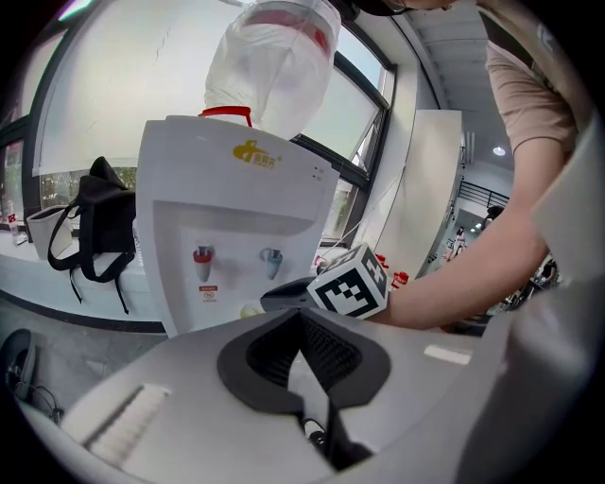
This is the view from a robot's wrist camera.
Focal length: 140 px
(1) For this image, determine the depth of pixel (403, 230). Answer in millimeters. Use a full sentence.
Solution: From the lens, pixel (403, 230) is about 1019 mm away.
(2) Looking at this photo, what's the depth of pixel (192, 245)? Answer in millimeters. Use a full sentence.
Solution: The depth of pixel (192, 245) is 171 mm.
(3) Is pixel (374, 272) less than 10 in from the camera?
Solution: yes
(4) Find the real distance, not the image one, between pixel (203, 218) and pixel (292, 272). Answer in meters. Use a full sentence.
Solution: Pixel (292, 272) lies at a distance from pixel (203, 218) of about 0.183 m.
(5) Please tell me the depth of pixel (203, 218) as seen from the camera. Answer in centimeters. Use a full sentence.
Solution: From the lens, pixel (203, 218) is about 16.8 cm away.
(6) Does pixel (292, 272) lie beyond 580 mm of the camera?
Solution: no
